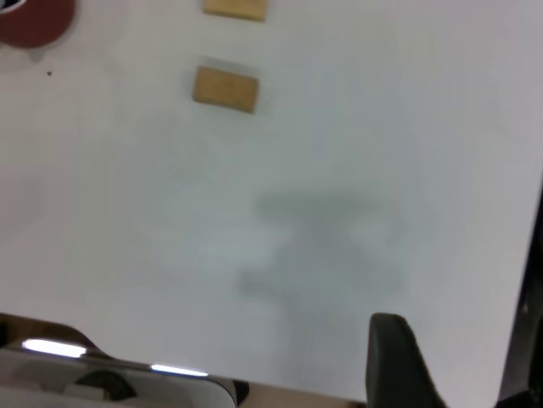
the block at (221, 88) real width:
0.032 metres.
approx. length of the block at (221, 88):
0.061 metres.
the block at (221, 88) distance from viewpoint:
0.503 metres.
